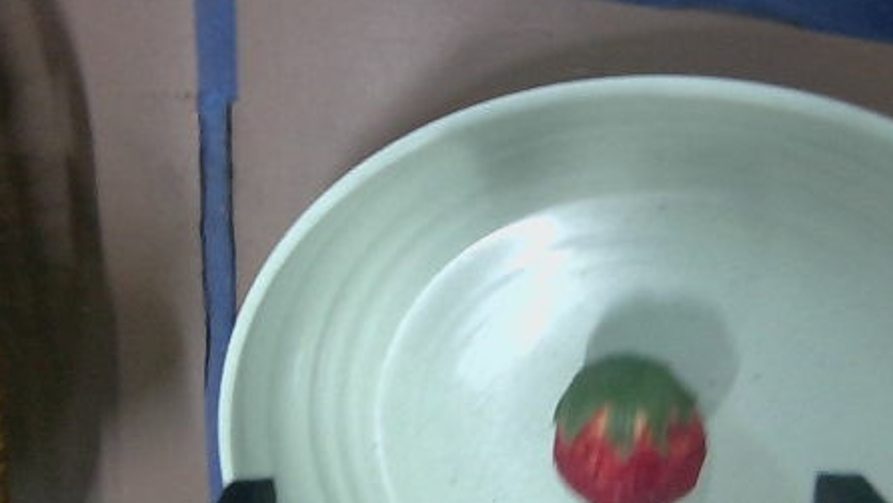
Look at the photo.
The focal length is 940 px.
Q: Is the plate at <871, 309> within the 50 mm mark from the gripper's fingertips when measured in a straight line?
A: Nope
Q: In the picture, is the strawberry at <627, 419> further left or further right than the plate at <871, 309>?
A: left
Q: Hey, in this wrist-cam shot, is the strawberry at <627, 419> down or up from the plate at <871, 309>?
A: down
